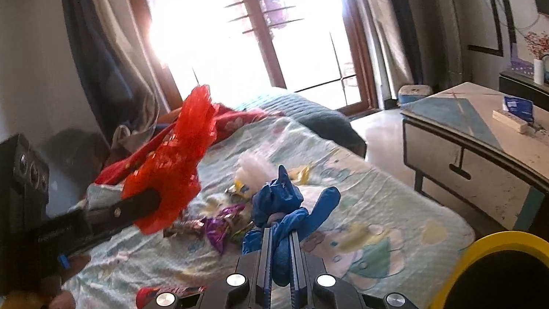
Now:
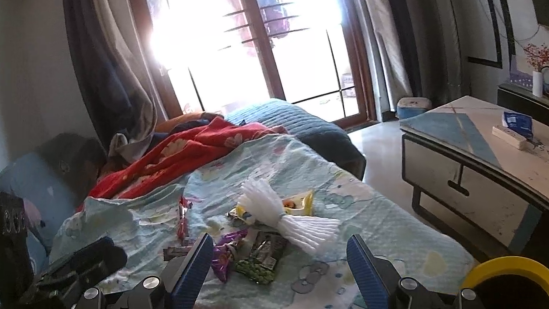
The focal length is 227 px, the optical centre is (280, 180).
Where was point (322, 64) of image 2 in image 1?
[323, 53]
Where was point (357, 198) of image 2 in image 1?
[354, 172]
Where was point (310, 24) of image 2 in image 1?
[308, 14]
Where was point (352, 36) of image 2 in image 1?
[352, 25]
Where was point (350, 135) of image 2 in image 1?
[352, 122]
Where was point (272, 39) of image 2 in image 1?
[272, 29]
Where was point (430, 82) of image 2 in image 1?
[431, 69]
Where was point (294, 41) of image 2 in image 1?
[295, 32]
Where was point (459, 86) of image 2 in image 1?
[460, 73]
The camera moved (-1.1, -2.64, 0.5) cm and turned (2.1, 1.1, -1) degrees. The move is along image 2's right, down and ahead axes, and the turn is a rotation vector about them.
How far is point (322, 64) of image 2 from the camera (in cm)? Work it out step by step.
In image 1: (323, 53)
Lens distortion: too large to triangulate
Estimated depth ≈ 177.1 cm
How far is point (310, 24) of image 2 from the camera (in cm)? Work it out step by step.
In image 1: (308, 14)
Lens distortion: too large to triangulate
Estimated depth ≈ 158.0 cm
